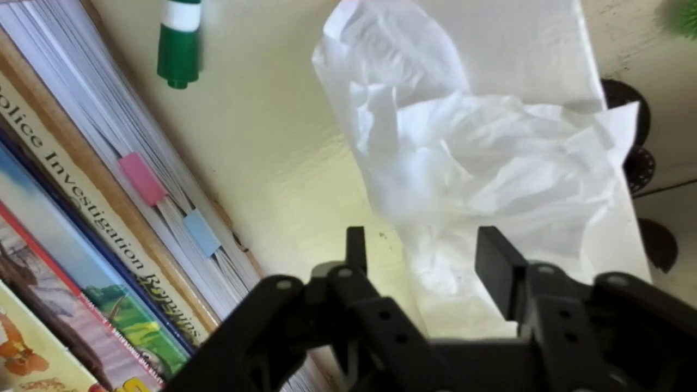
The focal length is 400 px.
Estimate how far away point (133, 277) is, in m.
0.211
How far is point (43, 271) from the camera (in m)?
0.208
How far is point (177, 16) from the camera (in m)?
0.173
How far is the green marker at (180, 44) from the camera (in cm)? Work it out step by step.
True span ~ 1.9 cm
Edges: (158, 44), (201, 44)
Span in the image = 201 - 158 = 43 px
Distance from the camera = focal length * true span / span in the image = 400 * 1.9 / 43 = 17.7 cm
